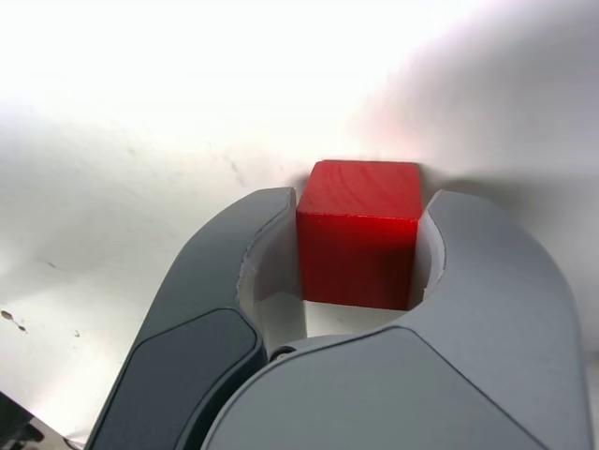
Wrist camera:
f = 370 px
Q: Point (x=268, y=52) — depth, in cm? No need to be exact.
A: 13 cm
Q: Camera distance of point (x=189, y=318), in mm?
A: 74 mm
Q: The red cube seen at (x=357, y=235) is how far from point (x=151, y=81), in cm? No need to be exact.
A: 11 cm
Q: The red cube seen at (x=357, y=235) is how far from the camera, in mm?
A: 113 mm
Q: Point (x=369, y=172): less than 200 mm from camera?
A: Yes
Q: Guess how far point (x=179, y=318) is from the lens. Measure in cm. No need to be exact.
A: 7 cm
